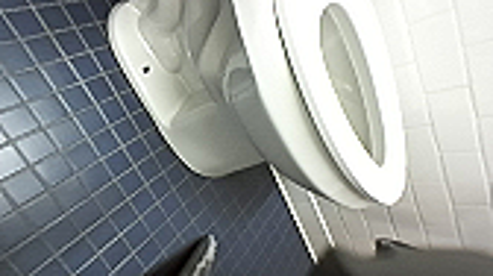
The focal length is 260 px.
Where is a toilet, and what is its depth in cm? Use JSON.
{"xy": [259, 74], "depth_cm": 33.0}
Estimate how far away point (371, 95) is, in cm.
50.3
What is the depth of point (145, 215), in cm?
60.0
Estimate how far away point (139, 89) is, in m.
0.612
